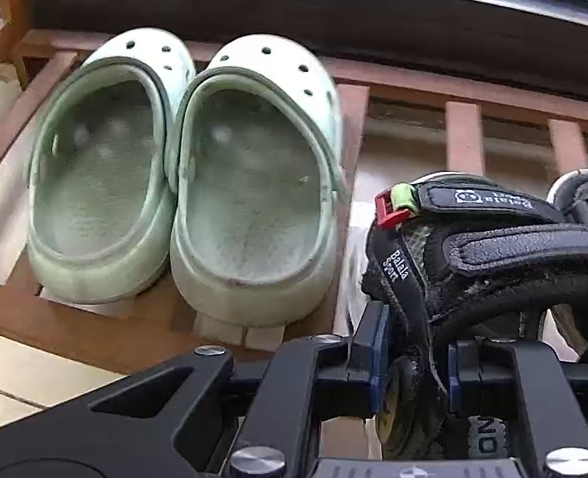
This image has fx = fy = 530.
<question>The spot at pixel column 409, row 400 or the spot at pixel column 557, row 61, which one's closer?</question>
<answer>The spot at pixel column 409, row 400.</answer>
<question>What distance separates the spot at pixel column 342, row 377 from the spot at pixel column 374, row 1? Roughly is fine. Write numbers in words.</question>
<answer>Twenty-eight centimetres.</answer>
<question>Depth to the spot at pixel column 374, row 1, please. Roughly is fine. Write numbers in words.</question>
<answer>Thirty-two centimetres.</answer>
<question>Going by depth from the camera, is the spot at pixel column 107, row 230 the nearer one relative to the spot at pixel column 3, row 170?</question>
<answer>Yep.</answer>
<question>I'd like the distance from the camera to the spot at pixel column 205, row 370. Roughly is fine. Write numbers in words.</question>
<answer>Nine centimetres.</answer>
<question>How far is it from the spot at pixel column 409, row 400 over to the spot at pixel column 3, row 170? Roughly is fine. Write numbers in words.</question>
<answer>Thirty-two centimetres.</answer>
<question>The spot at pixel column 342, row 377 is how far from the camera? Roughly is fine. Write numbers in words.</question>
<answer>Ten centimetres.</answer>
